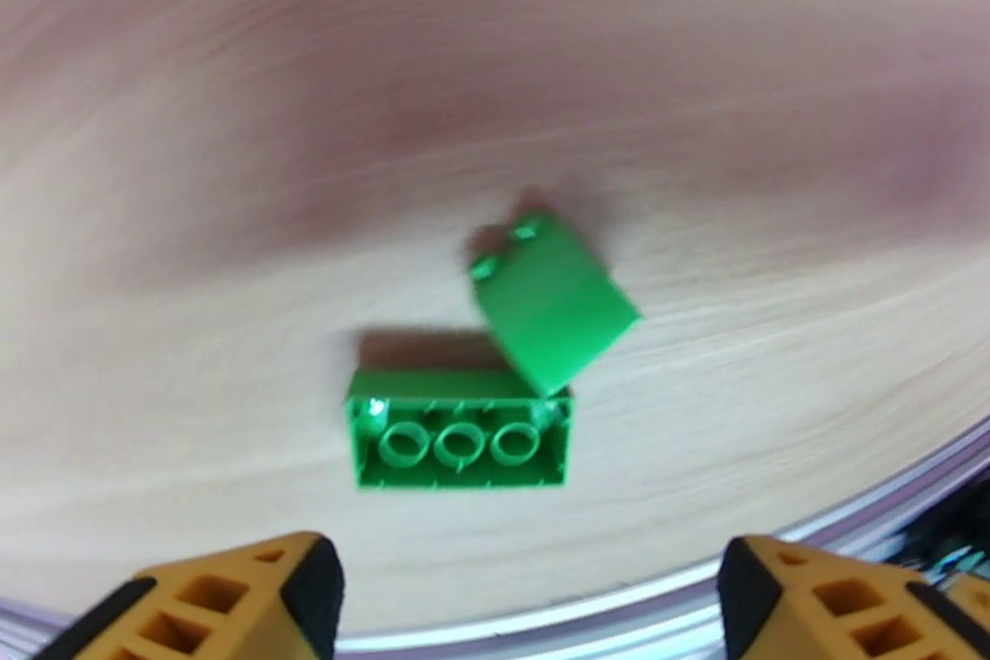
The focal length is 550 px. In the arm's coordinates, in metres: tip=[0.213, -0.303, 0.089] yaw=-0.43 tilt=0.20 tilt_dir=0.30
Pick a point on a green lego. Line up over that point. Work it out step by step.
Green lego: pixel (429, 428)
Spot straight below the gripper: (498, 399)
Error right in the picture ~ -0.020 m
Error up in the picture ~ -0.008 m
Picture right, in the arm's axes = (cos(yaw), sin(yaw)) = (cos(-0.43), sin(-0.43)) = (0.909, -0.417)
Picture up, in the arm's axes = (-sin(yaw), cos(yaw)) = (0.417, 0.909)
Move = error right * picture right + error up * picture up = -0.020 * (0.909, -0.417) + (-0.008) * (0.417, 0.909) = (-0.022, 0.001) m
Target = tip + move = (0.213, -0.303) + (-0.022, 0.001) = (0.191, -0.302) m
Length of the move = sqrt((-0.022)**2 + 0.001**2) = 0.022 m
Lined up already (within 0.02 m)? 0.022 >= 0.02, so no
